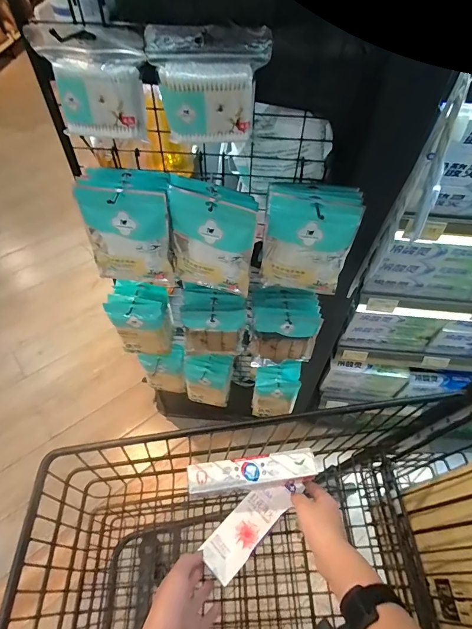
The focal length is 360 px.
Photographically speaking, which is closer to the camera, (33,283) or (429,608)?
(429,608)

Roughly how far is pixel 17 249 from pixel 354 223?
1.947 meters

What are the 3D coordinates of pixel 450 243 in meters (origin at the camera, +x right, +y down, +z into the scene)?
(0.388, -0.129, 0.651)

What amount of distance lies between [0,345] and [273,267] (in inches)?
58.40

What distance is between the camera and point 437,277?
2.434 ft

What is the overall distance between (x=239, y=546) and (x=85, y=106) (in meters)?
0.601

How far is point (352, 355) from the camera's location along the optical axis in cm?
100.5

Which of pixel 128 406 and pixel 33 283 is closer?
pixel 128 406

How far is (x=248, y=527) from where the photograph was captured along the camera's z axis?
20.08 inches

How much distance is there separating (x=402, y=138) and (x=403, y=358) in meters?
0.687

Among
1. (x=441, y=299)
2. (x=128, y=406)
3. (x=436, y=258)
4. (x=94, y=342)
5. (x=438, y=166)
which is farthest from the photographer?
(x=94, y=342)

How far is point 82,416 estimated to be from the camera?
1.364 metres

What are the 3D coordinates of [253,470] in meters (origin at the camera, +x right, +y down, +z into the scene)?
(0.025, 0.220, 0.508)

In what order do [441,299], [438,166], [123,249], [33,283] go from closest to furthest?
1. [438,166]
2. [123,249]
3. [441,299]
4. [33,283]

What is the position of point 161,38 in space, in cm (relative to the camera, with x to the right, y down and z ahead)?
(-7.7, -28.4, 37.0)

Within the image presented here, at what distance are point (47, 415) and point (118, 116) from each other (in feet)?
4.103

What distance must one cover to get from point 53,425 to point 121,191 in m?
1.151

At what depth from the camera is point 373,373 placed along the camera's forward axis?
1.033 m

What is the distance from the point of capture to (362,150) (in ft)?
1.643

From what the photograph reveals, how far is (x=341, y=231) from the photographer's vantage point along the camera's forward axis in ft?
1.716

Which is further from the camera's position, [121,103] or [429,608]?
[429,608]

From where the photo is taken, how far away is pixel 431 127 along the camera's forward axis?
467mm

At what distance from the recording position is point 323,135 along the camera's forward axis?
0.503 m
